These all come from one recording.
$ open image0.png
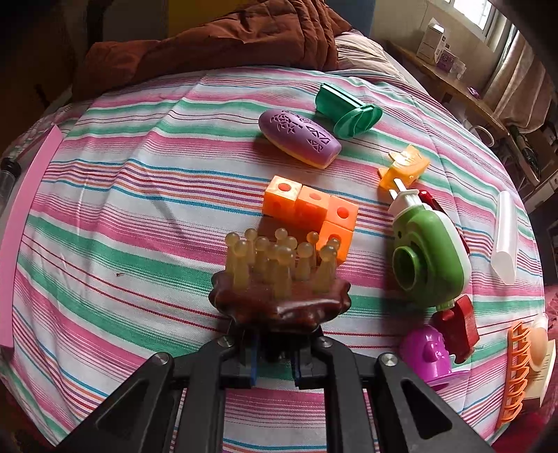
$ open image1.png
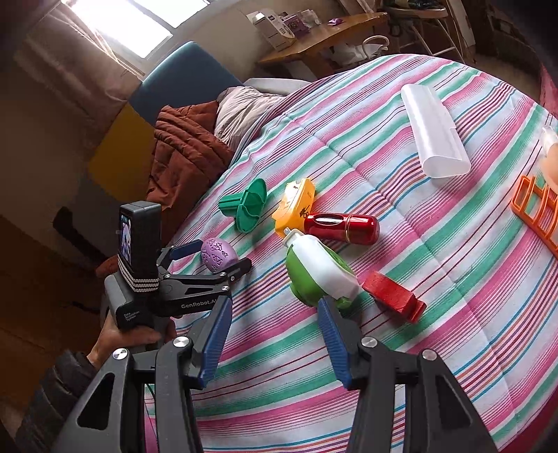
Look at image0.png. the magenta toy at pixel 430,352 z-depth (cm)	8
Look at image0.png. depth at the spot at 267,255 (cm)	9
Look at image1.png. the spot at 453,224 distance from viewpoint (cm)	14
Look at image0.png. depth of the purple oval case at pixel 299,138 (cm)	15
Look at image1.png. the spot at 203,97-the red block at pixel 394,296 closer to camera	red block at pixel 394,296
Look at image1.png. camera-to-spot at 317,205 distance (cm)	24
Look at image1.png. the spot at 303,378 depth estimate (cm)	16
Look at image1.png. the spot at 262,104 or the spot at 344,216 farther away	spot at 262,104
